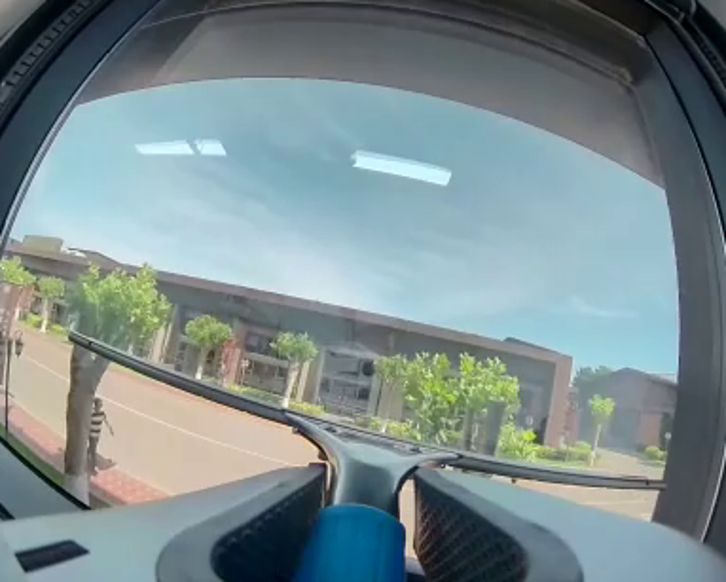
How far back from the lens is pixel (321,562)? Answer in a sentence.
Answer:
Its depth is about 60 mm.
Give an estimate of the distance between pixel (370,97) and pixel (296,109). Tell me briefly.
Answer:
Estimated: 478 mm.
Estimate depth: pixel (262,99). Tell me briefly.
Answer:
1768 mm or so.
